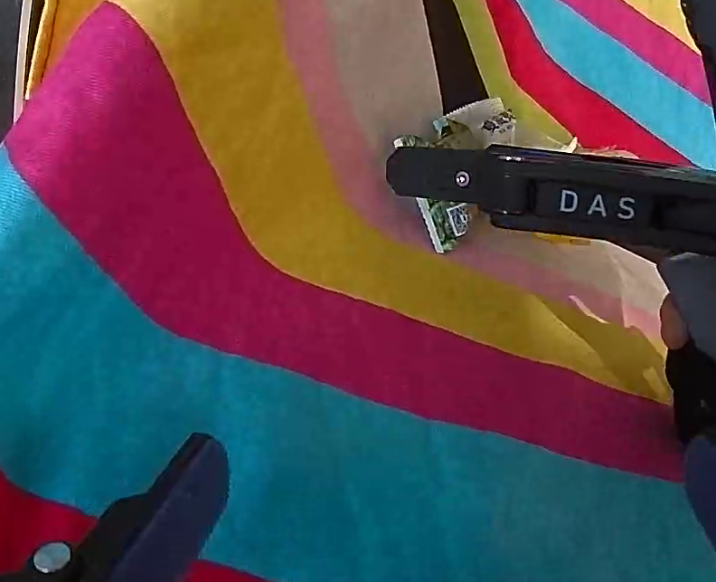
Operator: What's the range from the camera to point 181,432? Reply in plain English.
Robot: 14.0 cm.
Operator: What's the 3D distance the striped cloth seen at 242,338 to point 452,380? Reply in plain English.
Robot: roughly 7.2 cm
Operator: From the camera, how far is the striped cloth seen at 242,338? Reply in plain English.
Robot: Its depth is about 16.9 cm.
